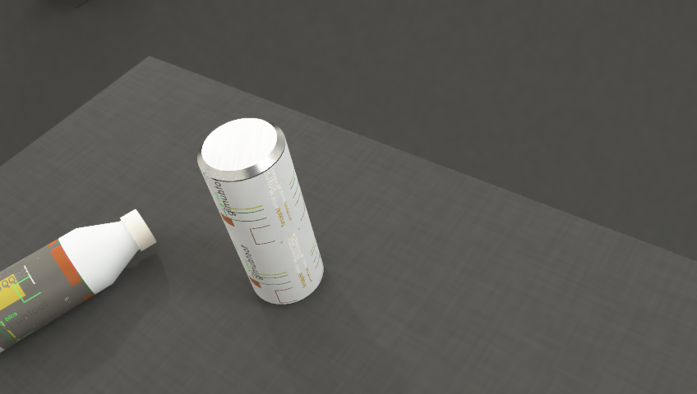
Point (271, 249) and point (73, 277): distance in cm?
15
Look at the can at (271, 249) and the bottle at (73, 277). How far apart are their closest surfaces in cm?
8
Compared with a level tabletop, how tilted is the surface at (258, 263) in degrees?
90
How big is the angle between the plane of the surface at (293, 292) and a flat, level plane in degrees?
90
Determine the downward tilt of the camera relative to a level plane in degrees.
46
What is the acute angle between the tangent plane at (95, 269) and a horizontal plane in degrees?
68
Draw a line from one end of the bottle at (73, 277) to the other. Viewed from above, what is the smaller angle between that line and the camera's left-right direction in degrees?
36
